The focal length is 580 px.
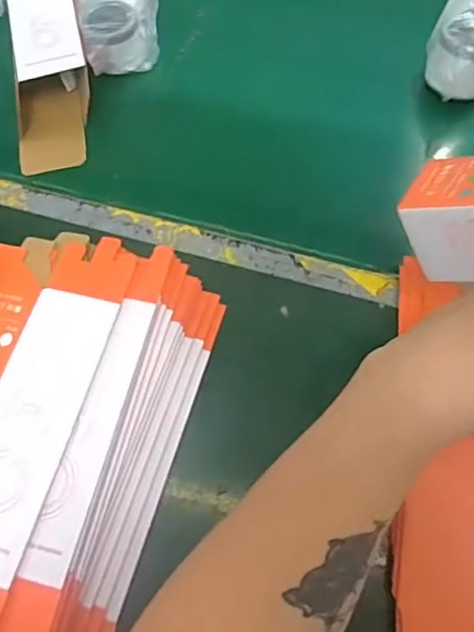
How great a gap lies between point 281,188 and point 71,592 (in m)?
0.37

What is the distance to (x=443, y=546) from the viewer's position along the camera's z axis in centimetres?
38.7

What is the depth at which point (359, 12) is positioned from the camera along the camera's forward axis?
56.7cm

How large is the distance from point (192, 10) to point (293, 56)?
0.13m

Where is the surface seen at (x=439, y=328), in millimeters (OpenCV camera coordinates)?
(95, 4, 276)

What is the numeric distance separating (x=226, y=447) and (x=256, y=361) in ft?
0.21

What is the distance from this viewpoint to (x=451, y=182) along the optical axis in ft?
1.11

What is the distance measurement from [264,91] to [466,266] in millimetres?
336

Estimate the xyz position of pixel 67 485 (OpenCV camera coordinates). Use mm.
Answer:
(-105, 101, 397)

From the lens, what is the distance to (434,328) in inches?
10.90

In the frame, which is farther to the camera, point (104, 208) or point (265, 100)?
point (265, 100)

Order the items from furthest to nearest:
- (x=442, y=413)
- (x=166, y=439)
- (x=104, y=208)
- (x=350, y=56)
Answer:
(x=350, y=56) → (x=104, y=208) → (x=166, y=439) → (x=442, y=413)

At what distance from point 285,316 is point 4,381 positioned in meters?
0.20

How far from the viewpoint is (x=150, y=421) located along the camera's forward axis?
1.414ft

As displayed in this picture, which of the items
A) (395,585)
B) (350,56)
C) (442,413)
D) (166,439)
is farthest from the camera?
(350,56)

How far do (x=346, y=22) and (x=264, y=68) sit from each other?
0.10 m

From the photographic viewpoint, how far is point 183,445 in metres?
0.45

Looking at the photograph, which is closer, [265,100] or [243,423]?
[243,423]

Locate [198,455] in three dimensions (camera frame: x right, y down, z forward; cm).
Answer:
(-2.7, 9.5, 44.5)

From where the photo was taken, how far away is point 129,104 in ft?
1.86

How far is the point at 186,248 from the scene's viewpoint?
0.49m

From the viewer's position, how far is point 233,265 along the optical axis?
480mm
